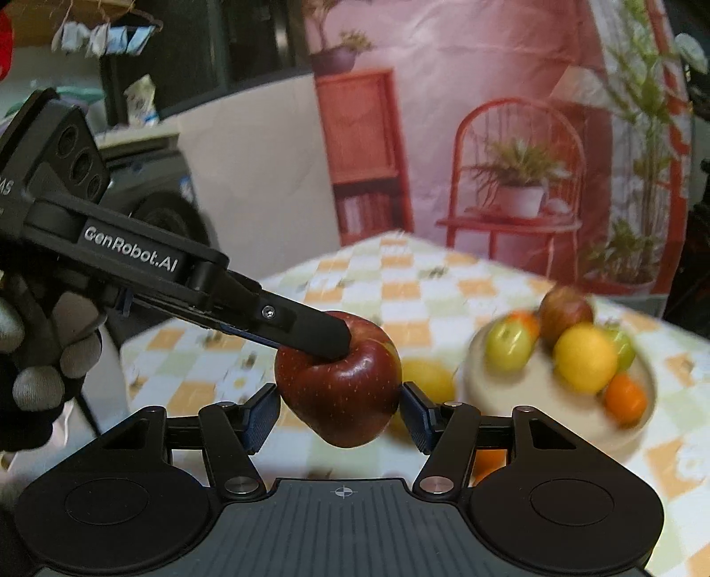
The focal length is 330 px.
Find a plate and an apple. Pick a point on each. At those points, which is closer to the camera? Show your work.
Plate: pixel (536, 387), depth: about 25.9 cm
Apple: pixel (349, 399), depth: about 12.2 cm
Depths: 12.2 < 25.9
Closer: apple
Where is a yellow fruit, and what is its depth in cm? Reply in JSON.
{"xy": [585, 357], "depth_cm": 21.7}
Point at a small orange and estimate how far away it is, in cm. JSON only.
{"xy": [617, 405], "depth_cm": 18.8}
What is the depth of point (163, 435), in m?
0.071
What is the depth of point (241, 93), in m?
1.030
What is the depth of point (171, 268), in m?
0.094
